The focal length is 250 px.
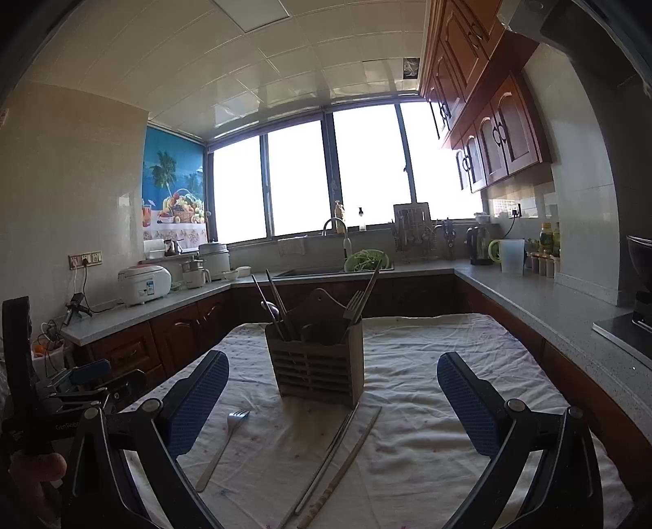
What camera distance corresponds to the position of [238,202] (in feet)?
7.669

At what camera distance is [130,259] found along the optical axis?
1316mm

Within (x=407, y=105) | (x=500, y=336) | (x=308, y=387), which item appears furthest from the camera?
(x=407, y=105)

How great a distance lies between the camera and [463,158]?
4.794ft

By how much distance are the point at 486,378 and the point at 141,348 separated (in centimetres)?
127.2

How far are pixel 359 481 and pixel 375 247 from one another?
178.0 cm

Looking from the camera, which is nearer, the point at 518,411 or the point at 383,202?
the point at 518,411

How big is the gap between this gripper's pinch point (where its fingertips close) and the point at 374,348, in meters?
0.481

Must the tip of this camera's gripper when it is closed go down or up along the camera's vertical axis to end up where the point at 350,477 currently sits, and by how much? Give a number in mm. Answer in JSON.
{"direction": "down", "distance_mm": 195}

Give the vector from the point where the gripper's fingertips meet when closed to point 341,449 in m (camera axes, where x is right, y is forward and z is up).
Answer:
(0.012, 0.146, -0.188)

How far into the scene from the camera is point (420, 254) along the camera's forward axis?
1.693m

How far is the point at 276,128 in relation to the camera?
82.47 inches

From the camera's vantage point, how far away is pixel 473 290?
0.949 meters

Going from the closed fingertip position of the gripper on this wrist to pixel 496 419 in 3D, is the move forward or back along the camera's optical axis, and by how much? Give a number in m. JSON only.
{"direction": "back", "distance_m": 0.073}

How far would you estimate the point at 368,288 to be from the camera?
1.256 ft

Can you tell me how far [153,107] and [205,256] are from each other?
138.3cm

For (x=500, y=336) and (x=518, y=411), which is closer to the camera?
(x=518, y=411)

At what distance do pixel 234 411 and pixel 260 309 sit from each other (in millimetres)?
1274

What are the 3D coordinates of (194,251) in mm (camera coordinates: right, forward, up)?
(-1251, 2041, 252)

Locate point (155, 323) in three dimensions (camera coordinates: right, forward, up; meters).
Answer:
(-0.852, 0.989, -0.216)

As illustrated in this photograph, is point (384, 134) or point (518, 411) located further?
point (384, 134)

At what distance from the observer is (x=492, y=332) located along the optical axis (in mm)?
524

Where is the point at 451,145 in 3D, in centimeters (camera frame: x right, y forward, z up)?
(93.7, 159.1, 104.4)

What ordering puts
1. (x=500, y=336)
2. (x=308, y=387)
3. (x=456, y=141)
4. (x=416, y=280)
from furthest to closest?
(x=456, y=141)
(x=416, y=280)
(x=500, y=336)
(x=308, y=387)

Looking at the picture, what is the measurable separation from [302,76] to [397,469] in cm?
214.0

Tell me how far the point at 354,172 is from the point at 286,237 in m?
0.840

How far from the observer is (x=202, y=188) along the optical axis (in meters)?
2.270
